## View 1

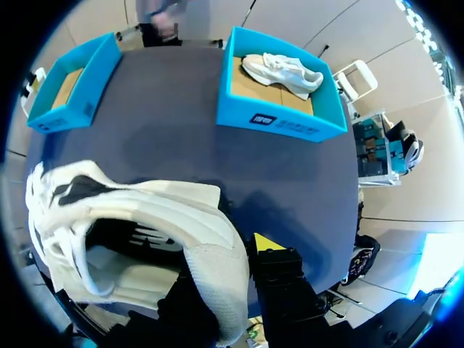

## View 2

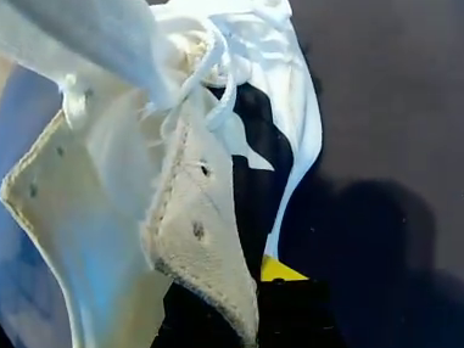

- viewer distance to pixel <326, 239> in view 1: 495mm
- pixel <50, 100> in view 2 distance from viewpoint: 310mm
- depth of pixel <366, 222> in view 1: 1496mm
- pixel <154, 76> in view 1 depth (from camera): 338mm
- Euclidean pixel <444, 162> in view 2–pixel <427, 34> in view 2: 103mm
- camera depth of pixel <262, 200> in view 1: 418mm
